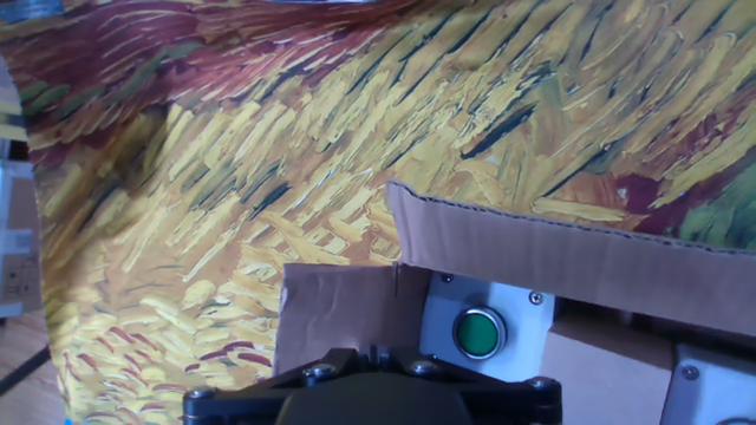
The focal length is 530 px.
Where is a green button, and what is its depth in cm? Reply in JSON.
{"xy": [476, 331], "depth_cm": 30.3}
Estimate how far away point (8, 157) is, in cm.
128.7
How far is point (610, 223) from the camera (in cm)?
35.9
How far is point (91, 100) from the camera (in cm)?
45.6
